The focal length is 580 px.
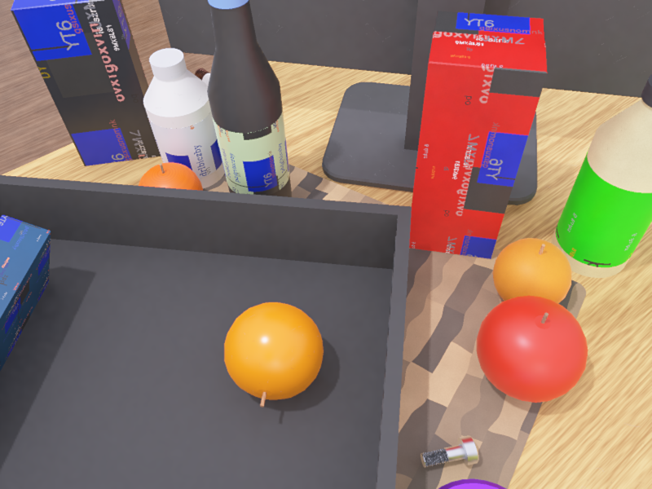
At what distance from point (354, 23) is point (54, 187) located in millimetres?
310

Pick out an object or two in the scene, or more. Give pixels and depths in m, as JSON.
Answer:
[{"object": "bottle", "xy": [182, 117], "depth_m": 0.528}, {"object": "box", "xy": [474, 128], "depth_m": 0.421}, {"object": "bolt", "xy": [453, 453], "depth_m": 0.402}]

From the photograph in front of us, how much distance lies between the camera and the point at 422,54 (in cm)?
52.6

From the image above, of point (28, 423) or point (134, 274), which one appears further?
point (134, 274)

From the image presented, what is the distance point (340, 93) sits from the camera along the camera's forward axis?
0.698 m

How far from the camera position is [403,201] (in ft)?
1.901

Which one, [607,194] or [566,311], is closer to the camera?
[566,311]

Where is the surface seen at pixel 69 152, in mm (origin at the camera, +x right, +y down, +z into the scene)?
(-285, -102, 643)

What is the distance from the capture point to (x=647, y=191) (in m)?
0.430

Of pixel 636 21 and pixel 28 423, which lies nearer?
pixel 28 423

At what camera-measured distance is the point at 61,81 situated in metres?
0.548

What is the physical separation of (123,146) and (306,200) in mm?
251

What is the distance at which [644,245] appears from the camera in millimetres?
534

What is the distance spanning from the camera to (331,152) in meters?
0.615

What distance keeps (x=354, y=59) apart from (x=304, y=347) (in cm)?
31.2

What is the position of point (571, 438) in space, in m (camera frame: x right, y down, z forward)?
(0.179, 0.141, 0.422)

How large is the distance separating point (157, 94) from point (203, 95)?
41 mm

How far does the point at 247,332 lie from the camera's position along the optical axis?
0.402 metres
